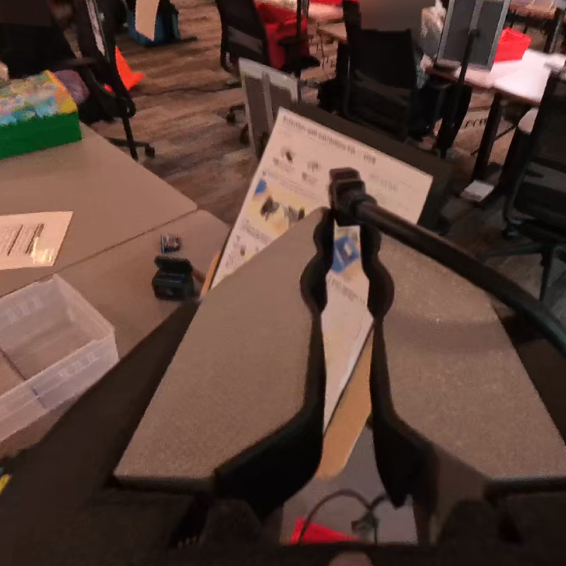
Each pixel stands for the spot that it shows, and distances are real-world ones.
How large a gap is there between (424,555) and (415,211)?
1.765ft

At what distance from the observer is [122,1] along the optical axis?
4570 millimetres

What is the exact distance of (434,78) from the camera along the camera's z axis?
236.1 centimetres

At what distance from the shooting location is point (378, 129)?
256.6 cm

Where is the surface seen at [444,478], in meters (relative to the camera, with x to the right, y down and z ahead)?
(0.024, 0.027, 0.066)

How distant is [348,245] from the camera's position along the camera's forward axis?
0.631 meters

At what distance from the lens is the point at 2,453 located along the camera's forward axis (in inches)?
32.66

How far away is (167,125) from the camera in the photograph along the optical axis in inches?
134.33

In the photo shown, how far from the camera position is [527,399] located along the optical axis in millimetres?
71

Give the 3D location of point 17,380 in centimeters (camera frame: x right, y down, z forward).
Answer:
(-45.8, 16.7, 93.6)

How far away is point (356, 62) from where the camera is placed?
96.74 inches

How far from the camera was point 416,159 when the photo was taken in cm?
55.5

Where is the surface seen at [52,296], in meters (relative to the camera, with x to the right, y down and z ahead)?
(-0.430, 0.018, 0.996)
